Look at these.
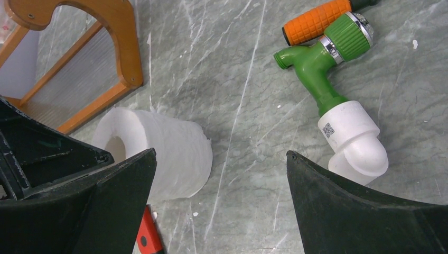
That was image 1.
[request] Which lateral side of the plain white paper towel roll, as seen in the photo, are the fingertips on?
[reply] right
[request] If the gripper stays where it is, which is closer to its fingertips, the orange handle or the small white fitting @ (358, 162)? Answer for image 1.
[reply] the small white fitting
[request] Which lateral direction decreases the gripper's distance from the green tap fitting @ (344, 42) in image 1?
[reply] right
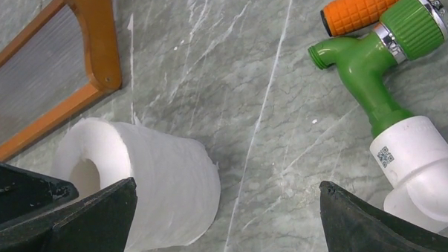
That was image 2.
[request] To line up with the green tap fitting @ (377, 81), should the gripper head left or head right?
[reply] right
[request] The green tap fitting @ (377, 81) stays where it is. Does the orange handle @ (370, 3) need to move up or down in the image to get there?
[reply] down
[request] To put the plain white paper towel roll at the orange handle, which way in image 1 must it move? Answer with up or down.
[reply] up
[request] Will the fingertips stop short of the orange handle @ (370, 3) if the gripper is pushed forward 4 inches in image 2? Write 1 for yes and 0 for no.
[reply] 1
